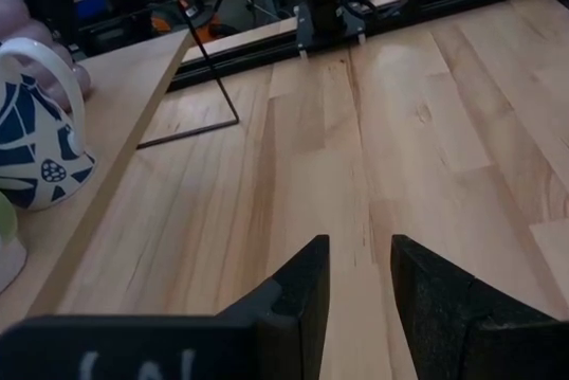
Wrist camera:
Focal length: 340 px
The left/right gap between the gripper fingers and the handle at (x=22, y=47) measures 197 millimetres left.
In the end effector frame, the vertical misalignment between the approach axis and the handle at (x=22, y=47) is 68 millimetres up.
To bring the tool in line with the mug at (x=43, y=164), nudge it left.
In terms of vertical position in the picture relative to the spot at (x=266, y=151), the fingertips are further down.
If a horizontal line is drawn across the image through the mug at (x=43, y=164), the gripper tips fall below it.
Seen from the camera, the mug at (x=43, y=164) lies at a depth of 232 millimetres.
